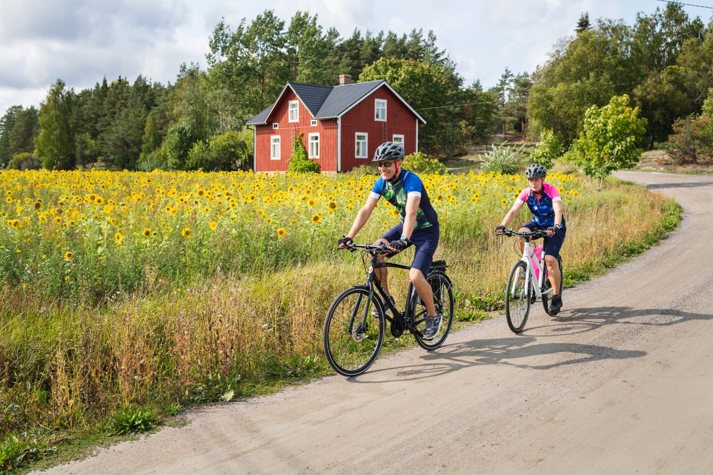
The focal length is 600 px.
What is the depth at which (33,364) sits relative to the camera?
16.0 ft

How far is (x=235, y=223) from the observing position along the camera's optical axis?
862cm

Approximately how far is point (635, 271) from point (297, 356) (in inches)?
285

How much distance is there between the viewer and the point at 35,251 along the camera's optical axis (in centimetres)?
721

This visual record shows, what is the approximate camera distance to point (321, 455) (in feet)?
12.8

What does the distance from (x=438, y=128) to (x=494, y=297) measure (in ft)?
205

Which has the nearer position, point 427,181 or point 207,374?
point 207,374

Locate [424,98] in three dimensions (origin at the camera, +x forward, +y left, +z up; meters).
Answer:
(66.19, -7.46, 15.30)

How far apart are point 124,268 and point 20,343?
7.29 feet

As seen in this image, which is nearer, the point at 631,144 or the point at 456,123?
the point at 631,144

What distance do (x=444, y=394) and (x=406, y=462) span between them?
1256mm

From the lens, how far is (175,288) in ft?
23.2

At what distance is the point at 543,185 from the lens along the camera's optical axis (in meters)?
7.59

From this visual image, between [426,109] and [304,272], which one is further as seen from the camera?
[426,109]

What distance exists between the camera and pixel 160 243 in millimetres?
7824

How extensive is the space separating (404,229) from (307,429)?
209 centimetres

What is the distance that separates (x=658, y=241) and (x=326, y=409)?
1201cm

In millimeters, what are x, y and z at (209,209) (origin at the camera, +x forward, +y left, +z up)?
(9266, 2263, 432)

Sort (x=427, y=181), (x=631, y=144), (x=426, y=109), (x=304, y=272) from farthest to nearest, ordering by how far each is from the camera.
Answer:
1. (x=426, y=109)
2. (x=631, y=144)
3. (x=427, y=181)
4. (x=304, y=272)

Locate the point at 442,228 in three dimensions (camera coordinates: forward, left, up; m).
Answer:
(11.45, -1.63, 0.17)

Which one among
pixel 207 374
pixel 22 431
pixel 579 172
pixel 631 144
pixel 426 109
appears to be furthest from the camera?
pixel 426 109

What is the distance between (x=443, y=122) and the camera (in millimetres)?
69812

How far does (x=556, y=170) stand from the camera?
4300 centimetres
